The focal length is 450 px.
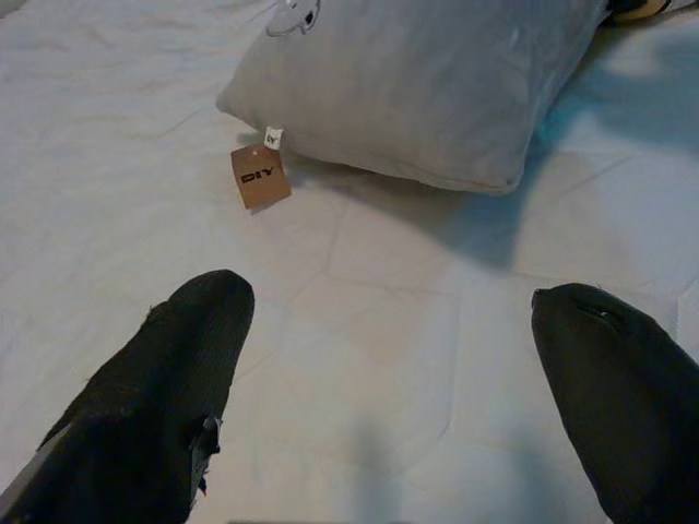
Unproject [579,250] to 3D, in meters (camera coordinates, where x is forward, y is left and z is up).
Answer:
(0.268, -0.135, 0.007)

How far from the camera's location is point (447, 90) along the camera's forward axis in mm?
218

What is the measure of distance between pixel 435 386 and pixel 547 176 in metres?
0.162

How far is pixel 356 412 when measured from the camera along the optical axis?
0.245 m

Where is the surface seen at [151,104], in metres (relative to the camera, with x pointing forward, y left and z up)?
(0.474, 0.217, 0.169)

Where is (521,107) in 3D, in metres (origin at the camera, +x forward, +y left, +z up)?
(0.221, -0.083, 0.077)

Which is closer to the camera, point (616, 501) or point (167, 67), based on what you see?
point (616, 501)

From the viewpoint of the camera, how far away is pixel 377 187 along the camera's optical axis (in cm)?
33.1

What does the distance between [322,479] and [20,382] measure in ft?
0.750

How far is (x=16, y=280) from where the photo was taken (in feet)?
1.201

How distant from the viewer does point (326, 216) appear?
12.86 inches

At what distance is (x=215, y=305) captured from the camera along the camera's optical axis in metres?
0.083

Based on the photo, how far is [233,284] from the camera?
0.092m

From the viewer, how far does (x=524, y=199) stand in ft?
0.965

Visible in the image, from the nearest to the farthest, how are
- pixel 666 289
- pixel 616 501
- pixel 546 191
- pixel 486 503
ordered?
pixel 616 501 → pixel 486 503 → pixel 666 289 → pixel 546 191

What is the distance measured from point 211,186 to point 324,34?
6.73 inches

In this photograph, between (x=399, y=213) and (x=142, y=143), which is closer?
(x=399, y=213)

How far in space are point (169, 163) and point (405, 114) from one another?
262 millimetres

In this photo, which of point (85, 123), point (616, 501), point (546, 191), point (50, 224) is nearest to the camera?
point (616, 501)

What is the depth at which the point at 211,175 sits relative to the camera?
0.382 meters

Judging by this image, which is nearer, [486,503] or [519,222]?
[486,503]

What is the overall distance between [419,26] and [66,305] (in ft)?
1.034
